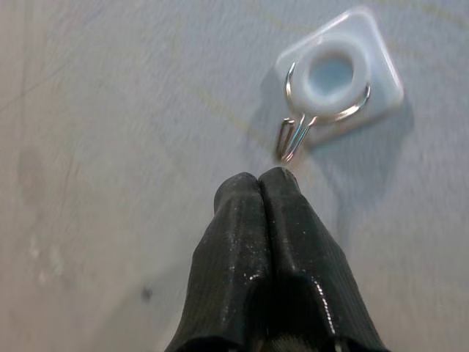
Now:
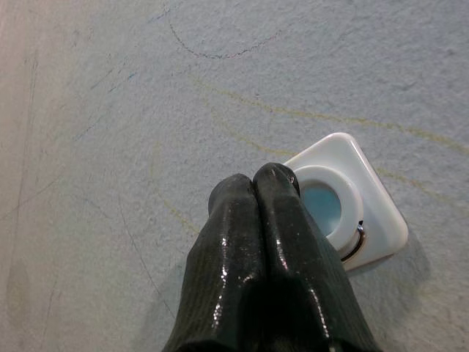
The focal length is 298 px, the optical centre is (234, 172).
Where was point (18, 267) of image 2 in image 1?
[29, 151]
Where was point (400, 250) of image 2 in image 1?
[395, 112]
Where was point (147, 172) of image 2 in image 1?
[167, 54]
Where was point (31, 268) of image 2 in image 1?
[42, 151]
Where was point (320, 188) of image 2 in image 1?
[337, 58]
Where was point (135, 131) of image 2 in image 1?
[154, 13]
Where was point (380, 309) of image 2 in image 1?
[371, 158]
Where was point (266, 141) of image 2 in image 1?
[289, 21]
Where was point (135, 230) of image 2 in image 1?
[154, 108]
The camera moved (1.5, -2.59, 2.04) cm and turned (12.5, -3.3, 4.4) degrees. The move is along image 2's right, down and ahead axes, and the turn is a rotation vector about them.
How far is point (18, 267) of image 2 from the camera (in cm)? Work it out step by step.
Same point in image 1: (29, 151)
Lens distortion: small
Without the rotation = (29, 151) rotated by (-12.5, 3.3, -4.4) degrees = (52, 231)
Shift in y = 231 - 267 = -36 px
Pixels from centre = 231 - 172 = 59 px
Depth = (focal length * move down - pixels from centre * move ahead) / shift = (298 * (-2.59) - 59 * 2.04) / (-36) = (-771.82 - 120.36) / (-36) = -892.18 / (-36) = 24.8 cm
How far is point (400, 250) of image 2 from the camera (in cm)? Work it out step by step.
Same point in image 1: (395, 112)
Lens distortion: small
Without the rotation = (395, 112) rotated by (-12.5, 3.3, -4.4) degrees = (411, 164)
Shift in y = 164 - 250 = -86 px
Pixels from centre = 164 - 172 = -8 px
Depth = (focal length * move down - pixels from centre * move ahead) / shift = (298 * (-2.59) - (-8) * 2.04) / (-86) = (-771.82 - (-16.32)) / (-86) = -755.5 / (-86) = 8.8 cm
